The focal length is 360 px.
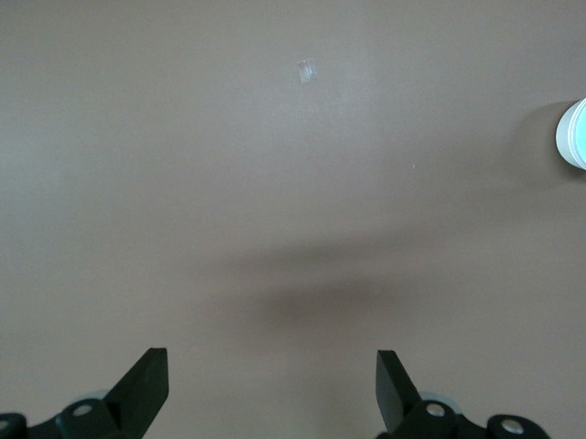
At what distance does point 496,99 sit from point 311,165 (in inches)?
10.85

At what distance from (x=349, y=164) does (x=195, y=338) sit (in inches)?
14.95

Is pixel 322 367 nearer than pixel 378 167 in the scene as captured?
No

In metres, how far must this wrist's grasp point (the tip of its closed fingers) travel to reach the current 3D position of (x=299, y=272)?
0.395

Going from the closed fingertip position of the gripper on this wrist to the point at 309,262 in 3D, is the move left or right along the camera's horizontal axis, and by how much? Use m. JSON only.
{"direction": "right", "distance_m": 0.032}

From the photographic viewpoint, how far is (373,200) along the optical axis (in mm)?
531

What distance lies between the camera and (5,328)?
2.000 ft

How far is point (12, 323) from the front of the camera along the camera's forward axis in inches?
23.89

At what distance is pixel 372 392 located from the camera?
23.24 inches

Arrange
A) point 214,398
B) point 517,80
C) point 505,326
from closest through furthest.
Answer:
point 517,80, point 505,326, point 214,398

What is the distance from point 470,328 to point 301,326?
26.8 cm

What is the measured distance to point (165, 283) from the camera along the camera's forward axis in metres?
0.576

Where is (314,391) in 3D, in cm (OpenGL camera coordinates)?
(3.2, -28.5, -59.7)

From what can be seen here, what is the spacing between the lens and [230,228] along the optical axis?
1.810 ft

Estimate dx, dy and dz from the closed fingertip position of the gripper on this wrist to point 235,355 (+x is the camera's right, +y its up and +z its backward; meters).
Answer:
(-0.090, -0.159, -0.429)

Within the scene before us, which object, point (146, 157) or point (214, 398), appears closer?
point (146, 157)

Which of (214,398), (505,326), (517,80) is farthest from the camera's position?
(214,398)

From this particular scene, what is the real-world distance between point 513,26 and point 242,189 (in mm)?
438

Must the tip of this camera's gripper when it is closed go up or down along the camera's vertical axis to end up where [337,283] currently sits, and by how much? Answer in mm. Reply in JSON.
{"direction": "down", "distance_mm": 33}

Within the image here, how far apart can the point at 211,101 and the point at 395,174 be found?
0.947 ft

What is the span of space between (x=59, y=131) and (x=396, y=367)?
23.75 inches

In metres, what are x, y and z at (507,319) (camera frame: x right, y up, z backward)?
(0.333, -0.152, -0.554)

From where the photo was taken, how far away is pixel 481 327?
0.558m

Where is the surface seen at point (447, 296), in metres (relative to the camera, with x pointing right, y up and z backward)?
(0.237, -0.115, -0.552)

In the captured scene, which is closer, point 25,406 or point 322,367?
point 322,367

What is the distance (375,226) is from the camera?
53.8 cm

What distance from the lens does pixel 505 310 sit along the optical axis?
55.1 cm
